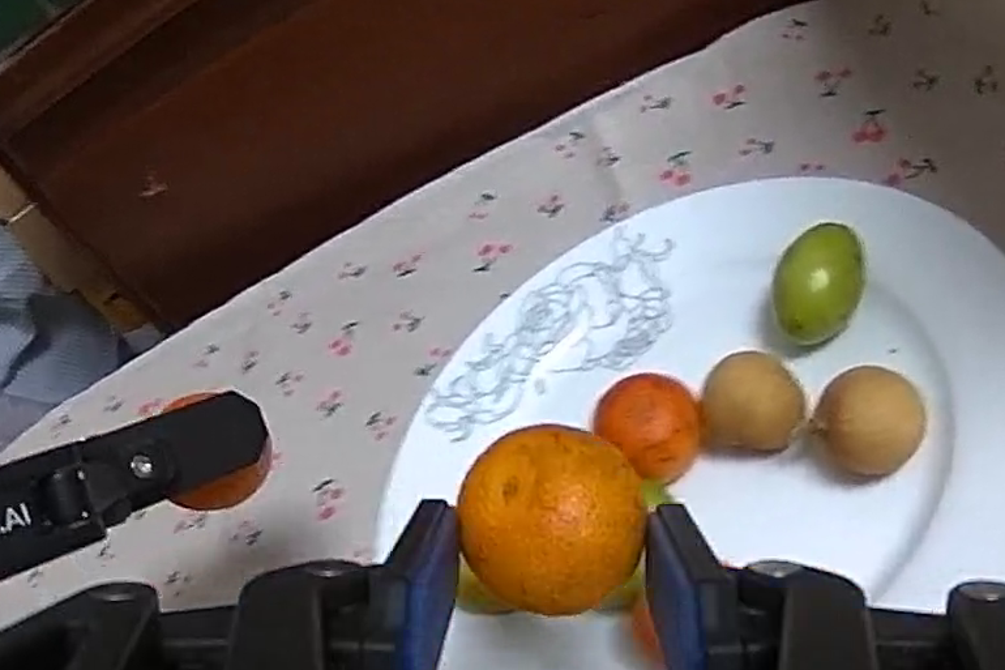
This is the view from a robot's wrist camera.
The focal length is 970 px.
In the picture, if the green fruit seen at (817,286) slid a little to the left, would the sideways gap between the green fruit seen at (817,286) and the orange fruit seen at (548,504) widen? no
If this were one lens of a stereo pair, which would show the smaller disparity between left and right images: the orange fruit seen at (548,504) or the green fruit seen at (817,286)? the green fruit
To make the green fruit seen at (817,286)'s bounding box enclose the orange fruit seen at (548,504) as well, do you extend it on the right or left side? left
